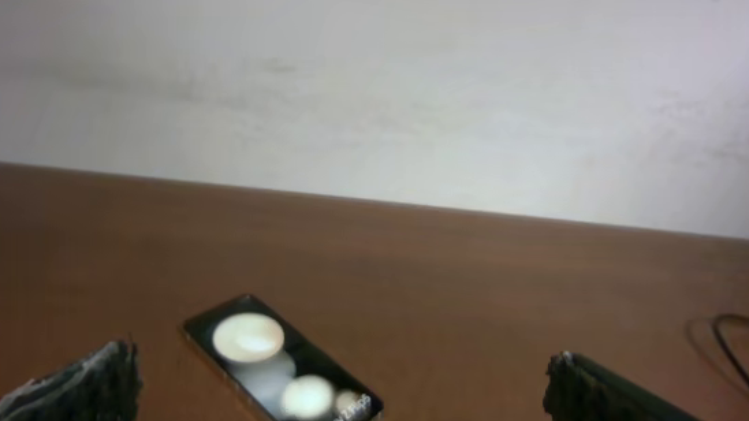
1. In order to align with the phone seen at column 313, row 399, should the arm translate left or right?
Left.
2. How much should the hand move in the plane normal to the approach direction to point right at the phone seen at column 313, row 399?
Left 2.7 cm and down 18.2 cm.
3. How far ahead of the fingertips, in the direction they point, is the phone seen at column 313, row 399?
15.4 cm.
